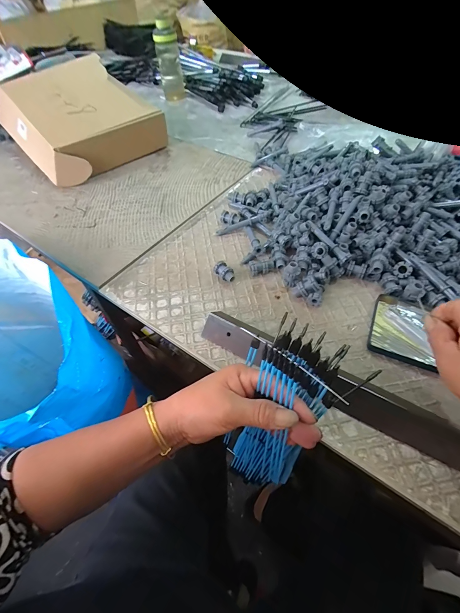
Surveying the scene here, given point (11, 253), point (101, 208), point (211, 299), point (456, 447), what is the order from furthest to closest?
point (101, 208)
point (11, 253)
point (211, 299)
point (456, 447)

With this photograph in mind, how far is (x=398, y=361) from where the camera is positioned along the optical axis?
363mm

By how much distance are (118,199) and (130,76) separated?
728 mm

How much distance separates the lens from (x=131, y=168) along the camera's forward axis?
2.248 ft

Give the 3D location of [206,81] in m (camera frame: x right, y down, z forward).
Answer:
(-0.072, -0.696, 0.881)

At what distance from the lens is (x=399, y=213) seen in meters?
0.46

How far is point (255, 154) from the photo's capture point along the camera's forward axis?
27.11 inches

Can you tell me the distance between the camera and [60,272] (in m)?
1.24

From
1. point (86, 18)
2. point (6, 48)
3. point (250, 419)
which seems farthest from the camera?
point (86, 18)

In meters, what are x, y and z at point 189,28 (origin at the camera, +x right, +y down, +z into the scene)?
(-0.304, -2.077, 2.130)

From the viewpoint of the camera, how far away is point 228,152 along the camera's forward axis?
0.73 metres

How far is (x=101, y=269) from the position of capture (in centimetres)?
49.0

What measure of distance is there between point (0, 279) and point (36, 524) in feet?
1.71

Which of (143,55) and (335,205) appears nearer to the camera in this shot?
(335,205)

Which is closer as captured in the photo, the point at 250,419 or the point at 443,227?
the point at 250,419

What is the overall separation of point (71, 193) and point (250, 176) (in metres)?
0.40

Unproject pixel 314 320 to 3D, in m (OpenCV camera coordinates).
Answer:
(0.121, 0.019, 0.406)

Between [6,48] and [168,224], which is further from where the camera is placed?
[6,48]

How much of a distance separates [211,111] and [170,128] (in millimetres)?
162

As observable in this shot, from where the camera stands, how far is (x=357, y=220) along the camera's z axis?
1.508 feet

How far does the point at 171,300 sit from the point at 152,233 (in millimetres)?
170

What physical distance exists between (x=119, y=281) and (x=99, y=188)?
0.30 m

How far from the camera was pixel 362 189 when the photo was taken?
488mm
